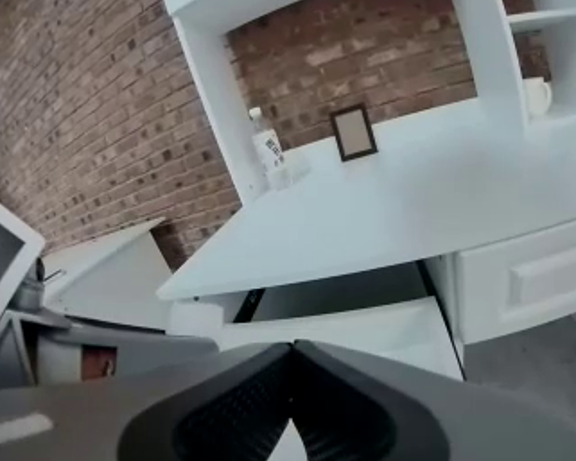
<question>When you look at this photo, can you tell me which of the two, the surface at [374, 189] or the surface at [343, 130], is positioned farther away from the camera that took it?</question>
<answer>the surface at [343, 130]</answer>
<question>Estimate the true distance between the surface at [374, 189] and the surface at [117, 235]. Measure in inches.</question>
<answer>43.2 inches</answer>
<question>Which one is more in the foreground, the surface at [117, 235] or the surface at [357, 183]?</question>
<answer>the surface at [357, 183]</answer>
<question>depth of the surface at [354, 17]
Measure in inches.</question>
<answer>25.7 inches</answer>
<question>Is the distance from the camera to the surface at [151, 216] greater than the distance to the surface at [180, 128]?</question>
<answer>yep</answer>
